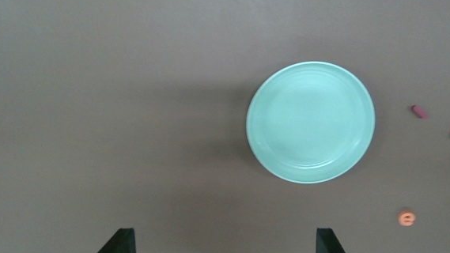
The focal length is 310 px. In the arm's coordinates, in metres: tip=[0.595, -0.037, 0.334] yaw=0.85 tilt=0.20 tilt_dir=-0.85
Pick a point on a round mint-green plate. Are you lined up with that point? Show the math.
Round mint-green plate: at (311, 115)
Spot straight below the gripper: (244, 98)
Gap right in the picture ~ 0.106 m
Gap up in the picture ~ -0.028 m
Picture right, in the arm's axes = (cos(yaw), sin(yaw)) = (cos(0.85), sin(0.85)) = (0.660, 0.751)
Picture up, in the arm's axes = (-sin(yaw), cos(yaw)) = (-0.751, 0.660)
Move = gap right * picture right + gap up * picture up = 0.106 * (0.660, 0.751) + (-0.028) * (-0.751, 0.660) = (0.091, 0.061) m
New position = tip + move = (0.595, -0.037) + (0.091, 0.061) = (0.686, 0.024) m
Distance to move = sqrt(0.091**2 + 0.061**2) = 0.110 m
Lined up (within 0.02 m)? 0.110 >= 0.02, so no
